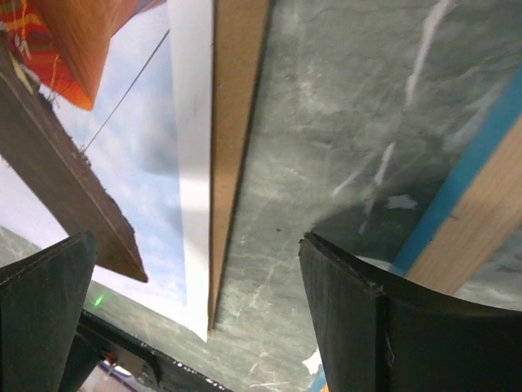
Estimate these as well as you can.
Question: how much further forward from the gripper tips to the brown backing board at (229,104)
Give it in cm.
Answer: 2.5

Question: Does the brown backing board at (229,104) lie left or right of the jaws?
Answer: right

